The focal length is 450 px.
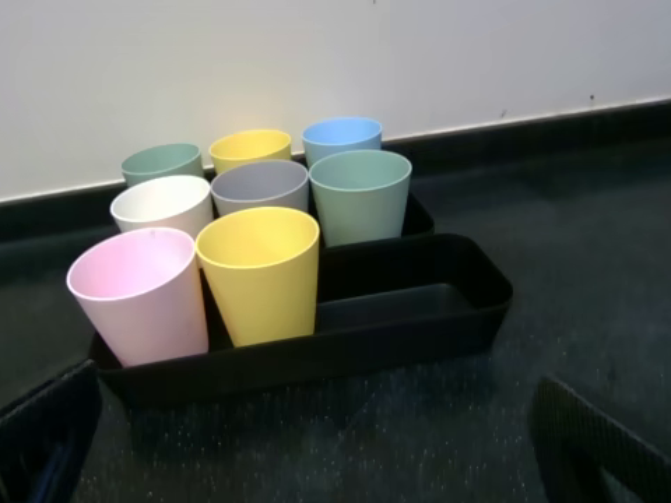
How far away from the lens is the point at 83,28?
43.6cm

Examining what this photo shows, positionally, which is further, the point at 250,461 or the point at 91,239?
the point at 91,239

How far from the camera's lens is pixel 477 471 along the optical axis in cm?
23.8

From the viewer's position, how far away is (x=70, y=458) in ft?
0.27

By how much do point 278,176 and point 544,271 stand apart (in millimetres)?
234

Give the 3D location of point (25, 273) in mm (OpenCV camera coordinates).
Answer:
(-323, 23, 441)

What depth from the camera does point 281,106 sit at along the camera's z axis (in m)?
0.52

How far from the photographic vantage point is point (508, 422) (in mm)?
262

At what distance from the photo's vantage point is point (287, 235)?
312 mm

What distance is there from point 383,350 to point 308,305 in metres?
0.05

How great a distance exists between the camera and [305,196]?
36.9 centimetres

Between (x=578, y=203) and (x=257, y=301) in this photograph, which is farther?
(x=578, y=203)

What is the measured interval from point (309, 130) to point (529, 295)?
0.809 ft

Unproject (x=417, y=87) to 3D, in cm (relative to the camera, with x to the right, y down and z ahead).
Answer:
(9.4, -19.2, 54.0)

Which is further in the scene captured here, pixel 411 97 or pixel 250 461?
pixel 411 97

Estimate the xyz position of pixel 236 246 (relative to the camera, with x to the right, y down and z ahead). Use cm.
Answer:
(-6.9, -0.3, 31.1)

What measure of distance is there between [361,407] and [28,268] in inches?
15.35

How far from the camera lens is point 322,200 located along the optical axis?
0.36m

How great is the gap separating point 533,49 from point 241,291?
477 millimetres

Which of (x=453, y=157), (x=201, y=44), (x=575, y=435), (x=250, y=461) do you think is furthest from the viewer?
(x=453, y=157)

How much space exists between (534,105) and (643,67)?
136mm

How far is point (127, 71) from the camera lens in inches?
18.35

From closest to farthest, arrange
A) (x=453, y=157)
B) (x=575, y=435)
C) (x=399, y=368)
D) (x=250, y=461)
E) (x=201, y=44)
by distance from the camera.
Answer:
(x=575, y=435)
(x=250, y=461)
(x=399, y=368)
(x=201, y=44)
(x=453, y=157)
